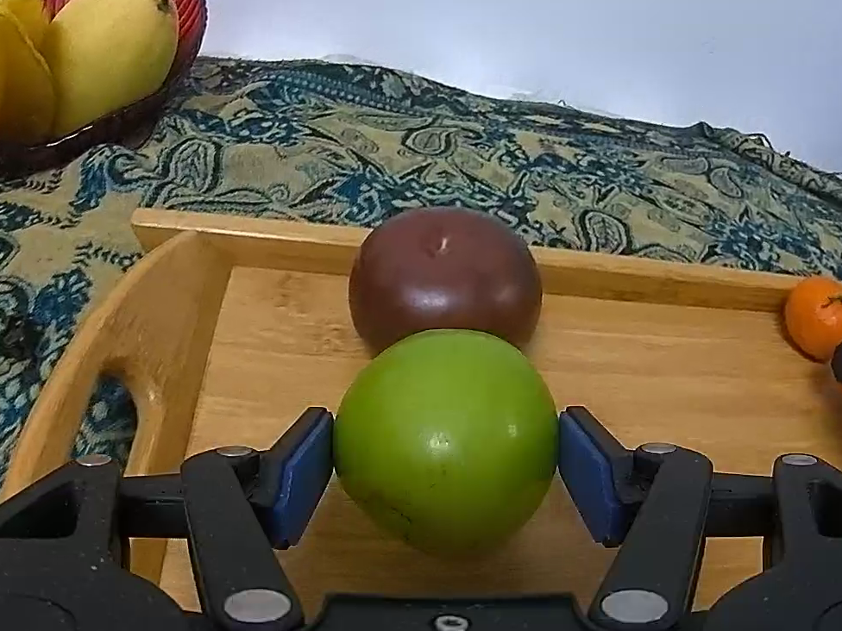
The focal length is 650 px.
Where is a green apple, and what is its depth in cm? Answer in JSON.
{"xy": [445, 441], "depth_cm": 12.5}
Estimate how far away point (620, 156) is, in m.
0.443
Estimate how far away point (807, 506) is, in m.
0.076
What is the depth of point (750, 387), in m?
0.242
